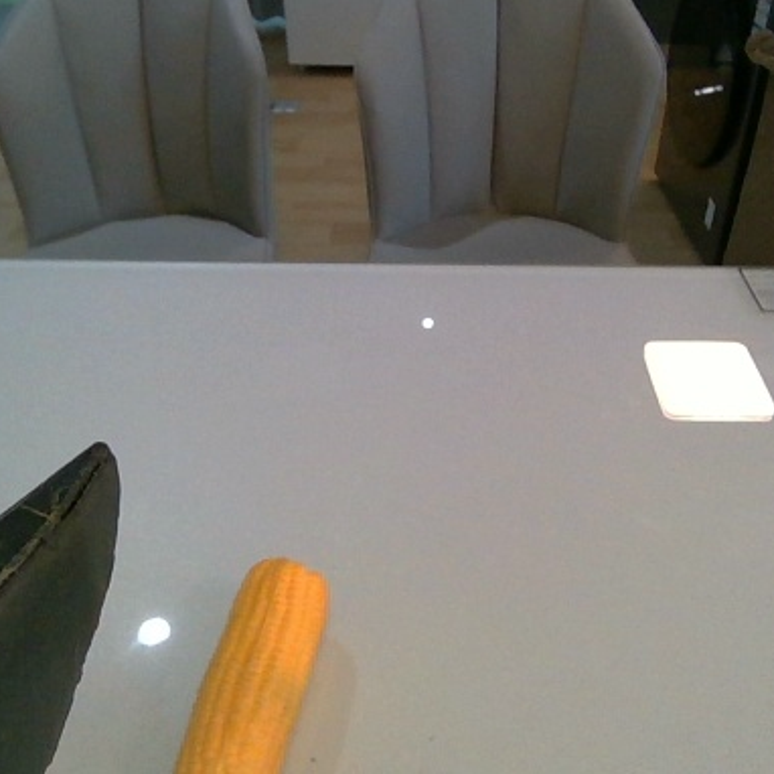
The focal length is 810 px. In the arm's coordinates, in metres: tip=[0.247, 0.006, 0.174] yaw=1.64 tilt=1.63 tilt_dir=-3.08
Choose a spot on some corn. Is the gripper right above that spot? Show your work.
Corn: pixel (256, 663)
Spot straight below the gripper: below the image
Offset right in the image: about -0.077 m
Offset up in the image: about 0.186 m
Image right, in the arm's axes = (cos(yaw), sin(yaw)) = (cos(1.64), sin(1.64)) = (-0.069, 0.998)
Image up, in the arm's axes = (-sin(yaw), cos(yaw)) = (-0.998, -0.069)
Move = offset right * image right + offset up * image up = -0.077 * (-0.069, 0.998) + 0.186 * (-0.998, -0.069) = (-0.180, -0.090) m
Goal = tip + move = (0.247, 0.006) + (-0.180, -0.090) = (0.067, -0.084) m
Distance to move = sqrt((-0.180)^2 + (-0.090)^2) = 0.201 m
Lined up (within 0.02 m)? 0.201 >= 0.02, so no
